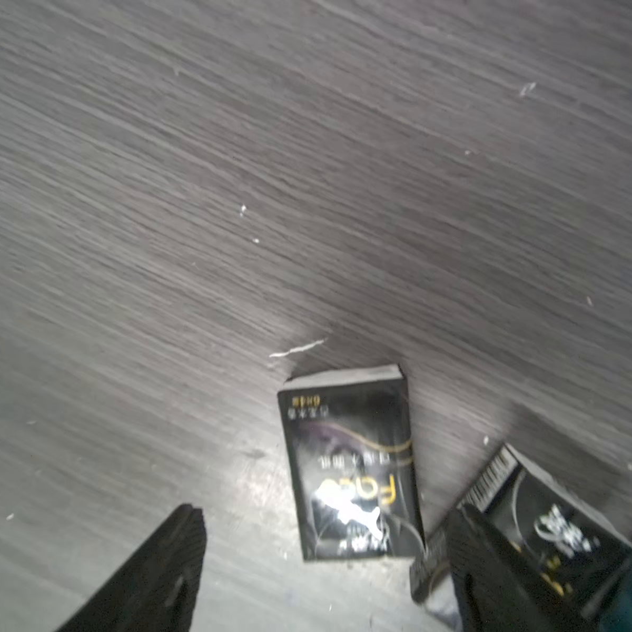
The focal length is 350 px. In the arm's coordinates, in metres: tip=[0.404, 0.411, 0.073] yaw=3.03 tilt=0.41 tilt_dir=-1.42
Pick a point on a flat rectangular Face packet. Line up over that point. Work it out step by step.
Flat rectangular Face packet: at (351, 465)
Going straight down, the gripper lands at: (346, 464)
Gap right in the image ≈ 0.002 m
Gap up in the image ≈ -0.001 m
Image right, in the arm's axes = (cos(yaw), sin(yaw)) = (cos(3.03), sin(3.03)) = (-0.994, 0.111)
Image up, in the arm's axes = (-sin(yaw), cos(yaw)) = (-0.111, -0.994)
Move = gap right × image right + gap up × image up = 0.002 × (-0.994, 0.111) + (-0.001) × (-0.111, -0.994) = (-0.002, 0.001) m
Target = tip + move = (0.404, 0.411) + (-0.002, 0.001) = (0.402, 0.412) m
Length of the move = √((-0.002)² + 0.001²) = 0.002 m
Lined up to begin with (within 0.02 m)? 0.002 < 0.02, so yes
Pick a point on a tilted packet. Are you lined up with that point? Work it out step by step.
Tilted packet: at (541, 525)
Going straight down, the gripper lands at: (346, 464)
Gap right in the image ≈ 0.067 m
Gap up in the image ≈ -0.019 m
Image right, in the arm's axes = (cos(yaw), sin(yaw)) = (cos(3.03), sin(3.03)) = (-0.994, 0.111)
Image up, in the arm's axes = (-sin(yaw), cos(yaw)) = (-0.111, -0.994)
Move = gap right × image right + gap up × image up = 0.067 × (-0.994, 0.111) + (-0.019) × (-0.111, -0.994) = (-0.064, 0.026) m
Target = tip + move = (0.404, 0.411) + (-0.064, 0.026) = (0.340, 0.437) m
Length of the move = √((-0.064)² + 0.026²) = 0.069 m
Lined up (within 0.02 m)? 0.069 ≥ 0.02, so no
